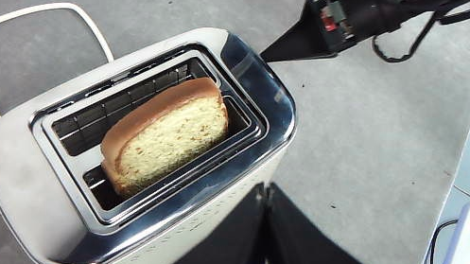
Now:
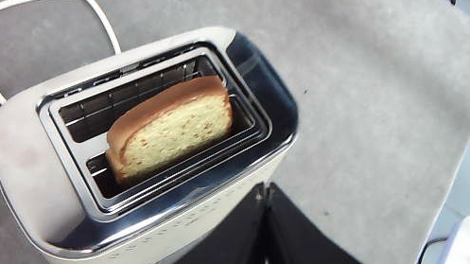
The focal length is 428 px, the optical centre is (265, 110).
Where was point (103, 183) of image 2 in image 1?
[102, 194]
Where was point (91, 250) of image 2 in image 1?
[95, 263]
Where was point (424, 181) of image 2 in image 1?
[429, 166]
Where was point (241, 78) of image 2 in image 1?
[234, 77]
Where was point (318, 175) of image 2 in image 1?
[322, 169]
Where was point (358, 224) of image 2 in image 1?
[366, 215]
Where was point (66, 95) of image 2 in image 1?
[59, 108]
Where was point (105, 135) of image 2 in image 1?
[99, 146]
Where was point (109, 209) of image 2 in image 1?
[109, 221]
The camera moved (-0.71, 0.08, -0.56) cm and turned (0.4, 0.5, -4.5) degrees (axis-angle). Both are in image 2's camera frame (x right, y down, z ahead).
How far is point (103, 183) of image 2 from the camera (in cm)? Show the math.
In image 1: (102, 194)
Lens distortion: small
Corrected for the turn = (102, 194) rotated by (-0.4, -0.5, 4.5) degrees = (91, 184)
Parallax in x = 91 - 103 = -12 px
Pixels from centre = 91 - 265 = -174 px
Depth = (focal length * move right - pixels from centre * move ahead) / parallax = (428 * (-0.71) - (-174) * (-0.56)) / (-12) = (-303.88 - 97.44) / (-12) = -401.32 / (-12) = 33.4 cm
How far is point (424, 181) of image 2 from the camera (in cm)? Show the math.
In image 1: (429, 166)
Lens distortion: small
Corrected for the turn = (429, 166) rotated by (-0.4, -0.5, 4.5) degrees = (420, 181)
Parallax in x = 420 - 424 = -4 px, too small to triangulate
Depth by eye ~ 62.5 cm
